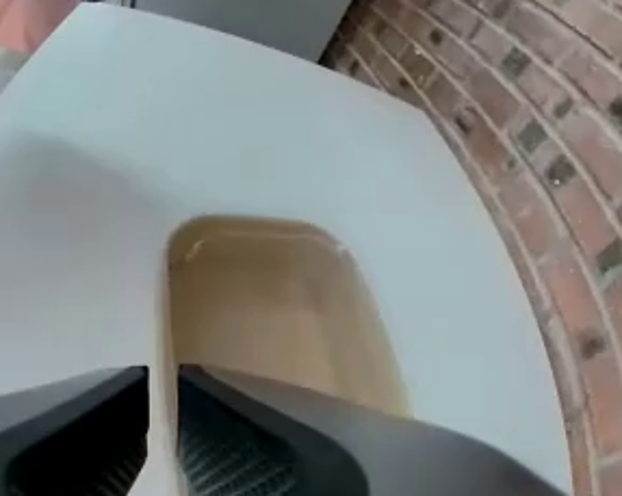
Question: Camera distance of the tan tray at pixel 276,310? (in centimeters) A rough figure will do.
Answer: The z-distance from the camera to the tan tray at pixel 276,310 is 21cm.

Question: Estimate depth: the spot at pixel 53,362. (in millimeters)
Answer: In this image, the depth of the spot at pixel 53,362 is roughly 121mm.

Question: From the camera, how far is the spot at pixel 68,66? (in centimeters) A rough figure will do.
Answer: The spot at pixel 68,66 lies at roughly 22cm from the camera.

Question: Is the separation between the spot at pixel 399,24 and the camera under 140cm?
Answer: Yes.

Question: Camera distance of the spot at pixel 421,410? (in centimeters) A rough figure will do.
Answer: Measured from the camera, the spot at pixel 421,410 is 24cm away.

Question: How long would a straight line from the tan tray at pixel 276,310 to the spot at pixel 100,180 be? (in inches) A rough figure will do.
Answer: Straight-line distance, the tan tray at pixel 276,310 to the spot at pixel 100,180: 6in.

